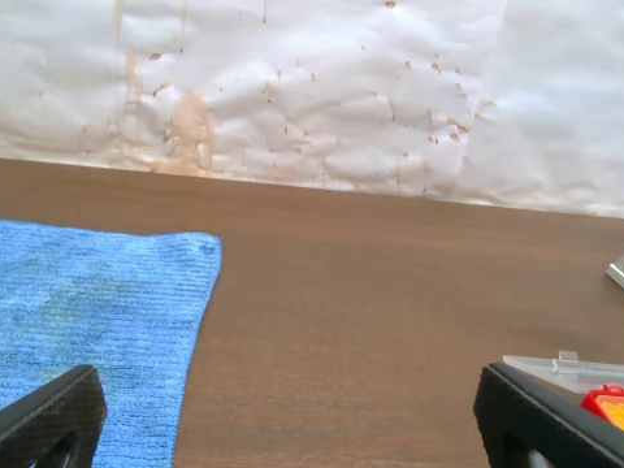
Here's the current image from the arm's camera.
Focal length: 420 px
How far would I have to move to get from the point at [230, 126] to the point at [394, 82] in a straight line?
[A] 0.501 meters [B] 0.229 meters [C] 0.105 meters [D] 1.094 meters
[B] 0.229 meters

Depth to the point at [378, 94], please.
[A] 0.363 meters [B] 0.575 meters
[B] 0.575 meters

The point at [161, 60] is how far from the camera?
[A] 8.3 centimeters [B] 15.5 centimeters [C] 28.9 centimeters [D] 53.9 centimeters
[D] 53.9 centimeters

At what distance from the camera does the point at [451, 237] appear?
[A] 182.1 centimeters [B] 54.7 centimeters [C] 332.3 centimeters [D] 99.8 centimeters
[B] 54.7 centimeters

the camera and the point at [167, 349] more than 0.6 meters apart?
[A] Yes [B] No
[B] No

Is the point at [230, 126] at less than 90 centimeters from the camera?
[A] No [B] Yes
[B] Yes

